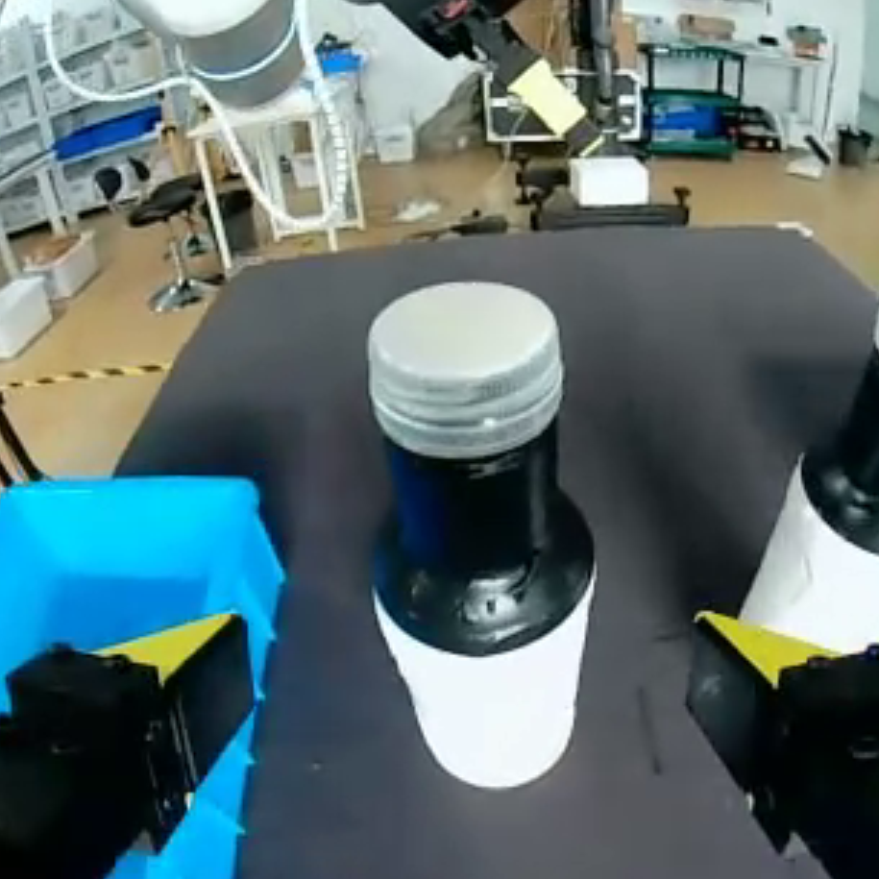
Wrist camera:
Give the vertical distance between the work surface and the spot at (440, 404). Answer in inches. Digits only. 7.4
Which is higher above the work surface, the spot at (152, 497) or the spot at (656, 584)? spot at (152, 497)
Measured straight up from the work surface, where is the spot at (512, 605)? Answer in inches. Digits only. 5.2
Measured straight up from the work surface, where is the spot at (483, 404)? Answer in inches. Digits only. 7.4
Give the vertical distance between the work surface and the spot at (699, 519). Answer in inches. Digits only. 0.0
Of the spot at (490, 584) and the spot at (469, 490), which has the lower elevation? spot at (490, 584)
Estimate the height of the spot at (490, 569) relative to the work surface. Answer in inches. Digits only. 5.6
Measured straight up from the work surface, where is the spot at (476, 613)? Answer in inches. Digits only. 5.2
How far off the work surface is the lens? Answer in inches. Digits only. 10.1
